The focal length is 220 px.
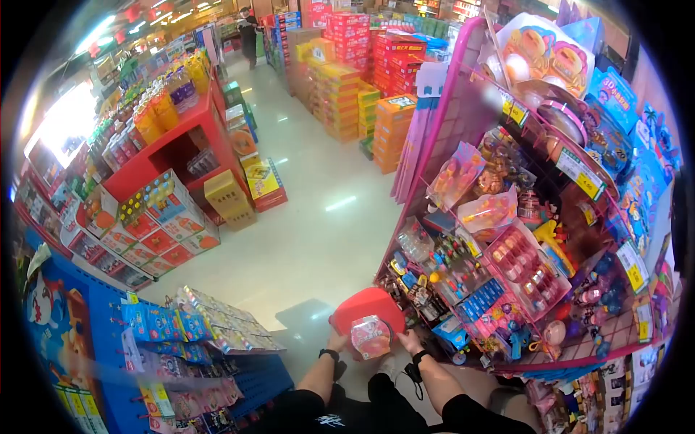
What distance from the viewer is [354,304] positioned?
0.904 meters

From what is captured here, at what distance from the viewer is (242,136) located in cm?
152.7

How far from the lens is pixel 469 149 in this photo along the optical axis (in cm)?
43.8

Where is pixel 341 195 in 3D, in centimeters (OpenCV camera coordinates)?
(-10.0, -27.0, 228.9)

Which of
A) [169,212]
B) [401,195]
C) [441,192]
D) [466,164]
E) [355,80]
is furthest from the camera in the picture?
[355,80]

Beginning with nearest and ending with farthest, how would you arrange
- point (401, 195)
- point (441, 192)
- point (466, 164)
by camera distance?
1. point (466, 164)
2. point (441, 192)
3. point (401, 195)

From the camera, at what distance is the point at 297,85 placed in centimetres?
228.7

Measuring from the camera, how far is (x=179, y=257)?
1.439 metres

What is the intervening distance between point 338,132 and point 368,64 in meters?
0.802

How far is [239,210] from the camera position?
148.7 cm

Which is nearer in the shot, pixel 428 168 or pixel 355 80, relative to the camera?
pixel 428 168

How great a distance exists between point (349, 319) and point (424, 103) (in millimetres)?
825

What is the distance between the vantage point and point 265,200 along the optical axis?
64.18 inches

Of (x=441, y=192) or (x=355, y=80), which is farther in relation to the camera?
(x=355, y=80)

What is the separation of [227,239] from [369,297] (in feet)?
4.433

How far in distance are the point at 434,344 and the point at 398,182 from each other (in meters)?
0.994

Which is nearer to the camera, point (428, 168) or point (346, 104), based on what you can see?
point (428, 168)

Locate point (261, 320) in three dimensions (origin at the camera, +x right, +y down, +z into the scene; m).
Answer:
(-0.854, 0.949, 1.861)

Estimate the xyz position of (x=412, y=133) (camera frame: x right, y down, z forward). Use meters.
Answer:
(0.138, -0.197, 0.460)

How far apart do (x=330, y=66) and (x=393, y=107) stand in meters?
0.741

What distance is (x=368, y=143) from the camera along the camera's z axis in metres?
1.875

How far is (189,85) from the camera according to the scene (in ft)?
3.227

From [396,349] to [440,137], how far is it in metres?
1.163
